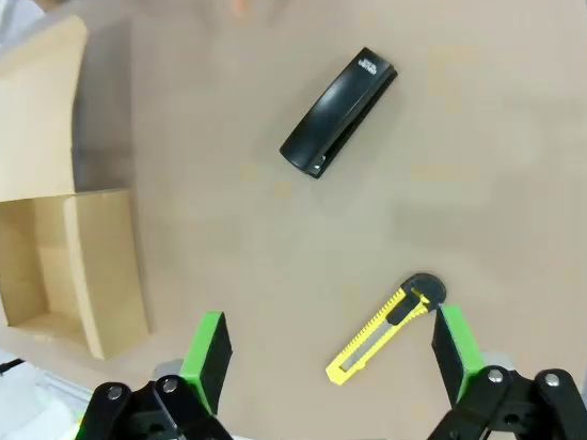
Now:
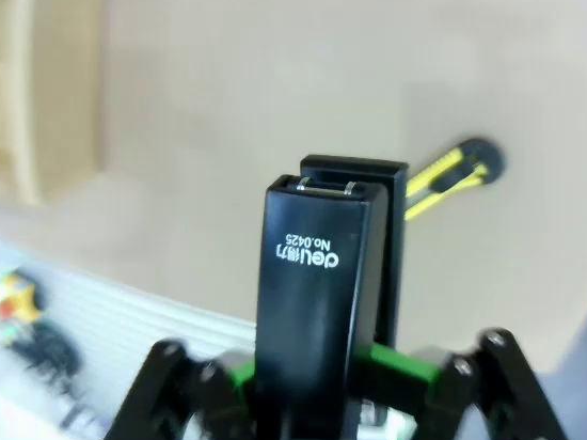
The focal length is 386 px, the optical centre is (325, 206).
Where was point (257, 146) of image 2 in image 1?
[258, 308]
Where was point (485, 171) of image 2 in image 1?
[427, 301]
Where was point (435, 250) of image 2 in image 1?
[411, 368]
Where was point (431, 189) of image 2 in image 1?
[389, 322]
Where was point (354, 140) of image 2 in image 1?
[325, 294]
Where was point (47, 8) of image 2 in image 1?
[90, 219]
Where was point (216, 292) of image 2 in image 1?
[248, 419]
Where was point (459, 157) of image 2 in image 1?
[405, 293]
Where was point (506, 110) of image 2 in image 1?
[437, 246]
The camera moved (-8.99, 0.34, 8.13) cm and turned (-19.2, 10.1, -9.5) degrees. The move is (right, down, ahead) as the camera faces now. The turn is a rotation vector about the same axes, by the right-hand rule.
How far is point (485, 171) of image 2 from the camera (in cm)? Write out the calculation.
Same point in image 1: (427, 301)
Lens distortion: too large to triangulate
Depth ≈ 26.4 cm
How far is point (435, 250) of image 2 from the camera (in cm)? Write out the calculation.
Same point in image 1: (411, 368)
Lens distortion: too large to triangulate
Depth ≈ 30.6 cm
